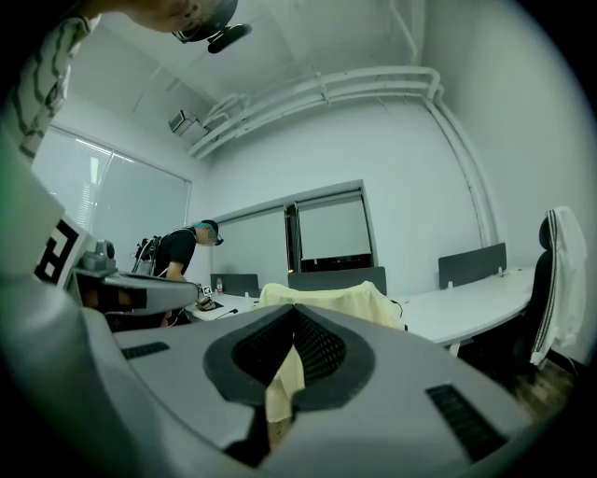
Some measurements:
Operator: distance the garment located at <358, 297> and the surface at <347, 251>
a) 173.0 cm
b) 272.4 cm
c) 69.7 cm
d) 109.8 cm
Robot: d
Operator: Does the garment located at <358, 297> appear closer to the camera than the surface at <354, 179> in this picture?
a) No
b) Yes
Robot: b
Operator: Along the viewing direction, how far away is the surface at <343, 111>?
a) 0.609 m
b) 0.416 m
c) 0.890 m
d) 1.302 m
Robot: d
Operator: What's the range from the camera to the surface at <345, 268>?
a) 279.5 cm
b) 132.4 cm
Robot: b
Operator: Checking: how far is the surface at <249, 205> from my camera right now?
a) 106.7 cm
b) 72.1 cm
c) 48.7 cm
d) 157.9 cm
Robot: d
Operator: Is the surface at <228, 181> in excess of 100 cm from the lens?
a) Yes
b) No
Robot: a
